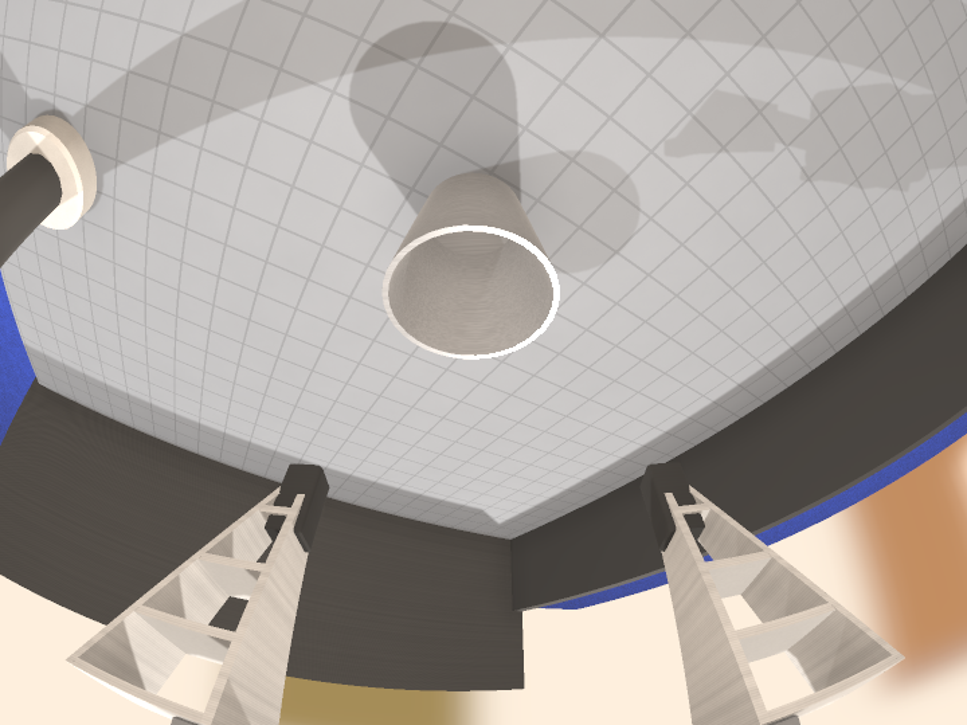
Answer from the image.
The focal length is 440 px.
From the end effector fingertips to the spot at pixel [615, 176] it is 8.2 inches.
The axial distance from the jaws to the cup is 7.3 inches.
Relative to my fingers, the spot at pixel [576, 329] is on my right.
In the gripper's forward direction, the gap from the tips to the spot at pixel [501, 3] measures 6.4 inches.
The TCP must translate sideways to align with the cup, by 0.3 inches to the left.
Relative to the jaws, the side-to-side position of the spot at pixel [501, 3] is 0.3 inches to the right.
